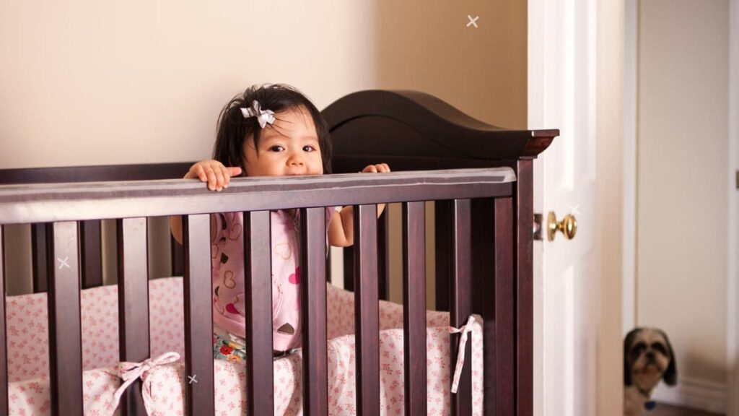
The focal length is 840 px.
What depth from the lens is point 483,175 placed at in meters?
1.35

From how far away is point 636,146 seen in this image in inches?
137

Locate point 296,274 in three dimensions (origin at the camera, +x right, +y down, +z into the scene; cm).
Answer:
(-12, 11, 133)

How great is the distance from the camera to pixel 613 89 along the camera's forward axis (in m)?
2.06

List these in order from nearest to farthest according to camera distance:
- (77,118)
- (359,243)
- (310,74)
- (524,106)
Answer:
(359,243), (77,118), (310,74), (524,106)

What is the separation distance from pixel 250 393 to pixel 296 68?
1166 millimetres

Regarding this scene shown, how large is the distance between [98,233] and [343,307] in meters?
0.53

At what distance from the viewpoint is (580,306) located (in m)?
1.90

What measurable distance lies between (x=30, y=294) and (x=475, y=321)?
0.88m

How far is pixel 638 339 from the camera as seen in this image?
10.9 ft

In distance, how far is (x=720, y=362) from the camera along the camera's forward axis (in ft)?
11.0

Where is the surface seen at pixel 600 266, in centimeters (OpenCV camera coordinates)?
(56, 14, 202)

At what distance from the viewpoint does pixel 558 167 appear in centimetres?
173

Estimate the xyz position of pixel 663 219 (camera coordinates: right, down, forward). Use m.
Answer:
(1.21, 0.05, 3.45)

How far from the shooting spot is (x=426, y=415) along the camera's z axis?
1.32m

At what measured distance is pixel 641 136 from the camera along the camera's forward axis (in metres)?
3.47

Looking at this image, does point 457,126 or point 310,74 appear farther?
point 310,74

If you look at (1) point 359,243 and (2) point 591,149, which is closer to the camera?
(1) point 359,243

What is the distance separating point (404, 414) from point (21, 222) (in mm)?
661

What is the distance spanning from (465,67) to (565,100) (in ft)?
2.55

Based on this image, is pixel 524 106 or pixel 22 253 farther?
pixel 524 106

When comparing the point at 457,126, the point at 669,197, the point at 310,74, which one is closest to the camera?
the point at 457,126

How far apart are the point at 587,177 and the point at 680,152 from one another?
163cm
